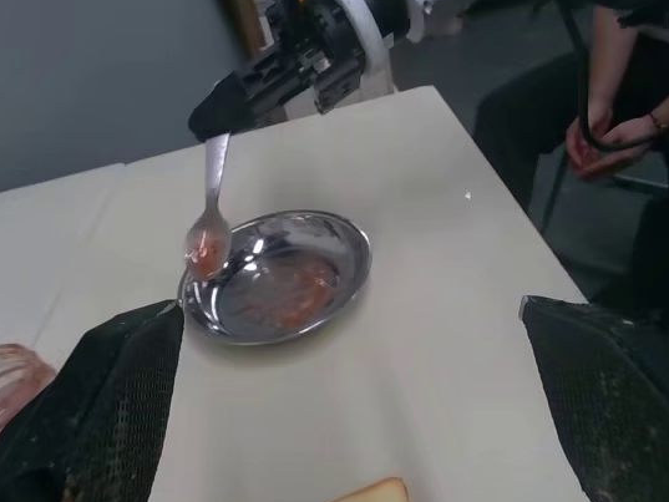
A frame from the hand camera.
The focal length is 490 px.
What's nearer the camera in this picture, the spoon located at 211,207 or the point at 71,289?
(A) the spoon located at 211,207
(B) the point at 71,289
Answer:
(A)
Which one's nearer, the point at 627,0 or the point at 647,265?
(A) the point at 627,0
(B) the point at 647,265
Answer:
(A)
Which is nearer in depth, the point at 341,462 or the point at 446,355?
(A) the point at 341,462
(B) the point at 446,355
Answer:
(A)
What's the distance to the point at 87,226 from the camera position?
(A) 19.9 inches
(B) 10.9 inches
Answer:
(A)
What's the distance to the point at 226,385 from the camera position?
(A) 7.4 inches
(B) 11.6 inches
Answer:
(B)
dist the spoon located at 211,207 to the point at 341,462?
(A) 32.6 inches
(B) 15.1 inches
(C) 3.3 inches
(D) 7.0 inches
Answer:
(D)
